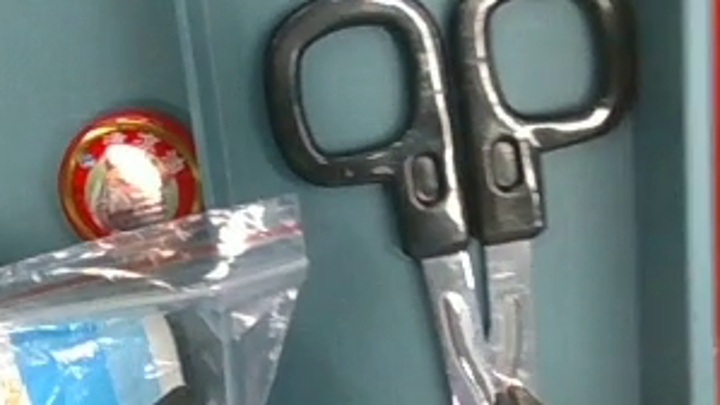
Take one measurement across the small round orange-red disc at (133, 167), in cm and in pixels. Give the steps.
True size: about 2.3 cm
Edge pixels: (59, 185), (193, 153)
Apparent size = sqrt((193 - 59)^2 + (185 - 153)^2) = 138 px
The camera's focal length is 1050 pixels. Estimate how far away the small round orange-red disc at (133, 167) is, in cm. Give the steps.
Depth = focal length * true size / apparent size = 1050 * 2.3 / 138 = 17.5 cm
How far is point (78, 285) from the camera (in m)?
0.166
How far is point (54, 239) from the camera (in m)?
0.184
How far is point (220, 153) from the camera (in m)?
0.177
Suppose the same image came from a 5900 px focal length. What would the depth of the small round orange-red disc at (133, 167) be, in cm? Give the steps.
Depth = focal length * true size / apparent size = 5900 * 2.3 / 138 = 98.3 cm
